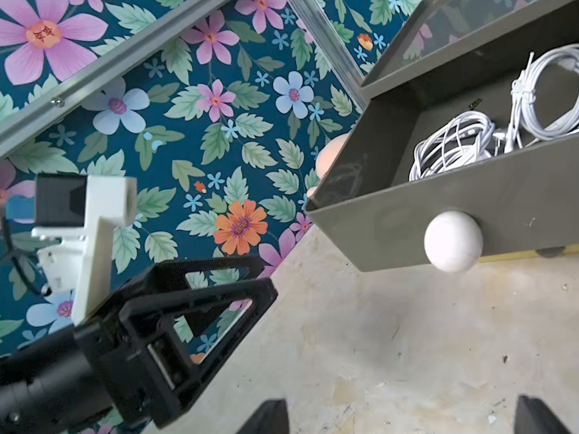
Give me the depth of the spot at pixel (68, 362). (Unit: inches)
Answer:
About 10.4 inches
From where the camera sits, does the spot at pixel (244, 81) lie nearer than the spot at pixel (31, 90)? (yes/no)
Answer:
No
In terms of distance to the camera, which is greater: the spot at pixel (454, 358) or the spot at pixel (164, 163)?
Answer:
The spot at pixel (164, 163)
